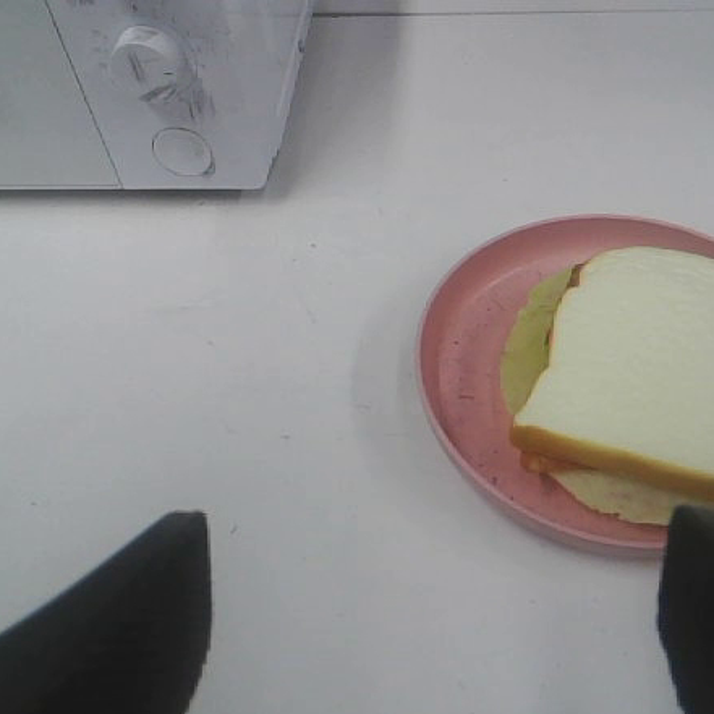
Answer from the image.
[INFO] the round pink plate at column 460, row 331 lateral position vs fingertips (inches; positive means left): -0.8
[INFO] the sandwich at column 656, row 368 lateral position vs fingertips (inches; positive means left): -4.3
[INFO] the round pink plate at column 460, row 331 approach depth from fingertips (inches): 12.8
